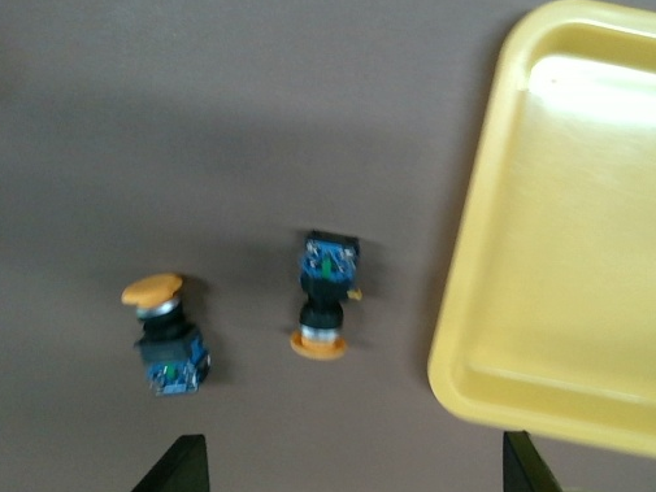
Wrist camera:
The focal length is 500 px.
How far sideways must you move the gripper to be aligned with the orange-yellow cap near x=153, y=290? It comes to 14.4 cm left.
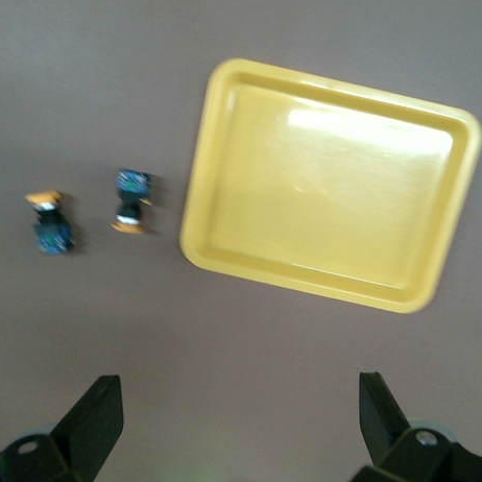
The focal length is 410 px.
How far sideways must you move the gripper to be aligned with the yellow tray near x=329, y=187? It comes to 9.5 cm right.
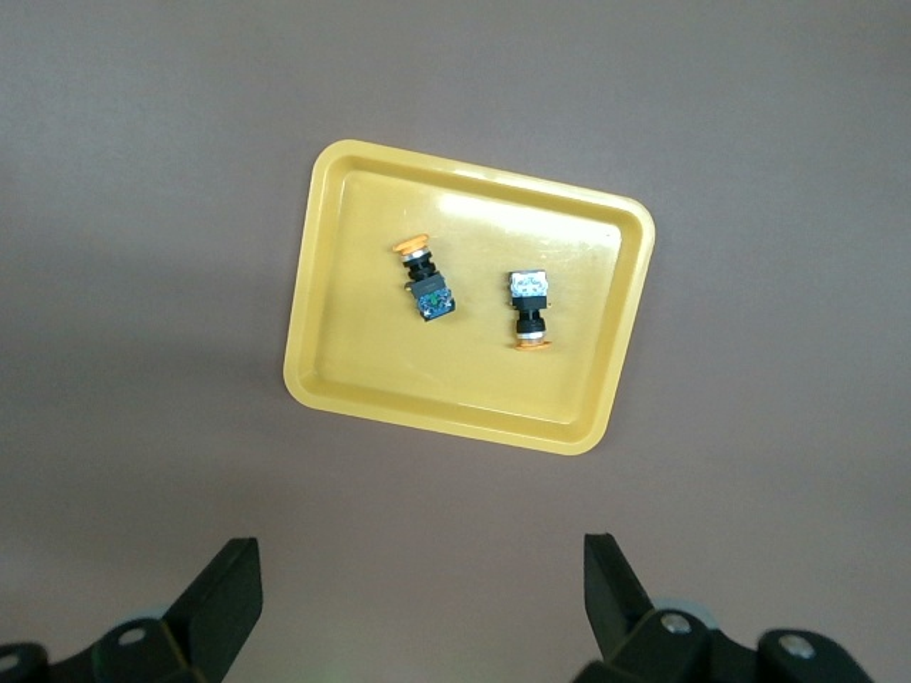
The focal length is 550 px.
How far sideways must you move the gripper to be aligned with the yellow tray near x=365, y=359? It comes to 8.3 cm left.
